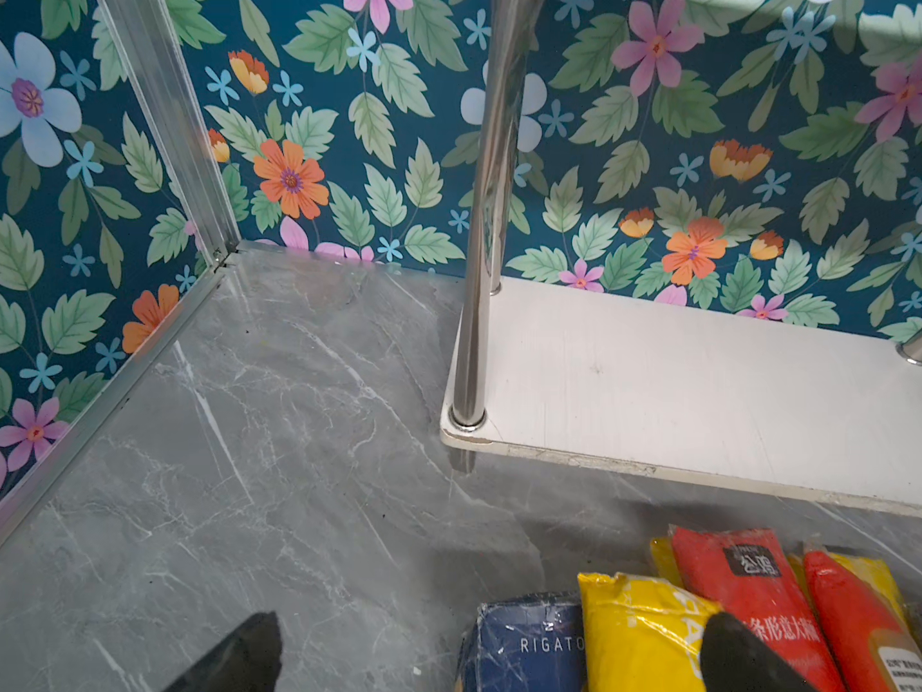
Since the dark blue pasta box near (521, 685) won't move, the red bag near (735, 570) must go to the left in the image to meet it.
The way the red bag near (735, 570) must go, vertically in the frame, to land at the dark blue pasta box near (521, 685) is down.
